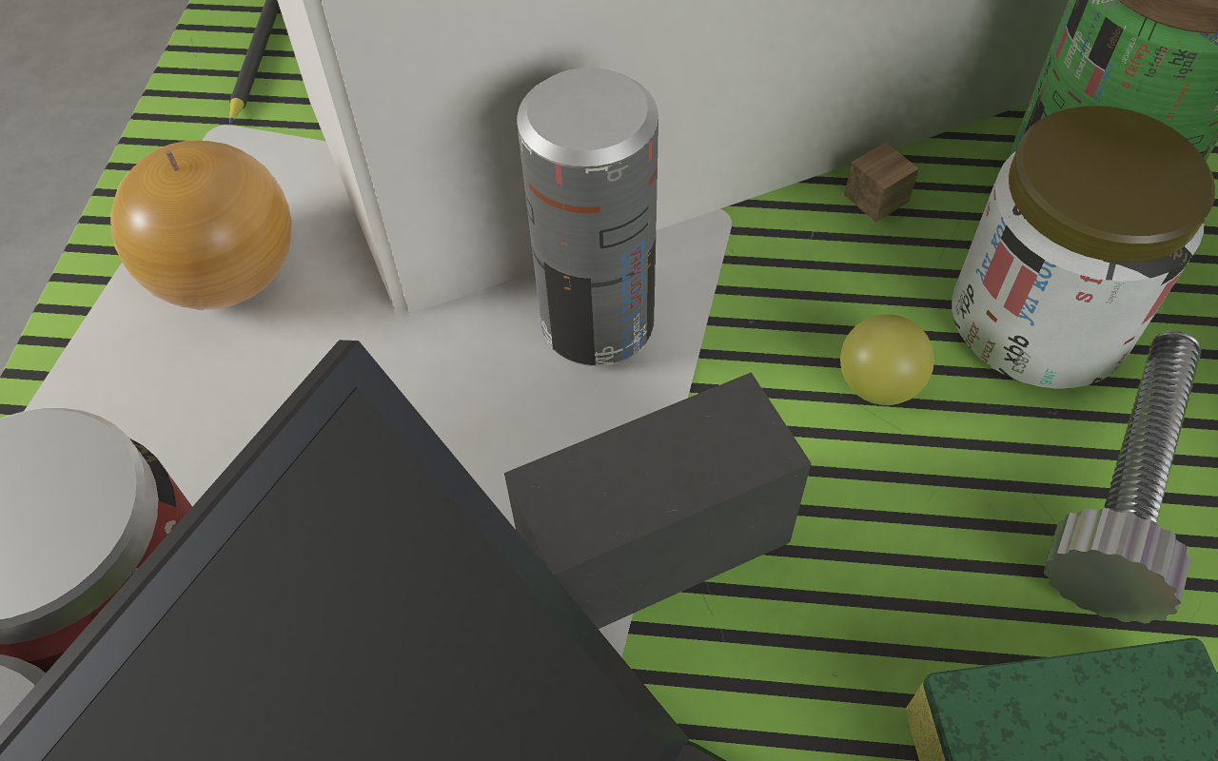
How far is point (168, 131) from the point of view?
1.955 feet

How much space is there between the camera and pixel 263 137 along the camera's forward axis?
23.27 inches

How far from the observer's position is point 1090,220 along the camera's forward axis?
0.411 meters

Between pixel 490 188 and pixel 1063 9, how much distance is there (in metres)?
0.304

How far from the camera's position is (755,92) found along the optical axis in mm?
498

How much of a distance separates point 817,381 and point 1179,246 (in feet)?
0.509

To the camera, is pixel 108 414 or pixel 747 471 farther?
pixel 108 414

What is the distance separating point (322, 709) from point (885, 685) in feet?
0.747

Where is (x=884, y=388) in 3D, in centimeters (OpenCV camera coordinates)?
(11.7, 0.3, 46.1)

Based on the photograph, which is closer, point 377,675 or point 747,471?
point 377,675

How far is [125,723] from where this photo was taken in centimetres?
24.0

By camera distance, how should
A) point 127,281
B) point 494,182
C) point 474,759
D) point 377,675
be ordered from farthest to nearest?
point 127,281
point 494,182
point 474,759
point 377,675

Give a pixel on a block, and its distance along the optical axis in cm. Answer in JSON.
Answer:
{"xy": [662, 499], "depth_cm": 38.7}

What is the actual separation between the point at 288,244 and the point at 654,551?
240 mm

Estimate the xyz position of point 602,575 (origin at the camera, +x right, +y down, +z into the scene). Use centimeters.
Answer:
(-0.2, 7.0, 39.0)

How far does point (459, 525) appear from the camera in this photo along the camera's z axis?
0.308 m

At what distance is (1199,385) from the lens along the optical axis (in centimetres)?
48.8

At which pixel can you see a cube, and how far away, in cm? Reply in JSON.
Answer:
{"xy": [880, 182], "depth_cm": 53.1}

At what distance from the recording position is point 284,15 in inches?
20.98
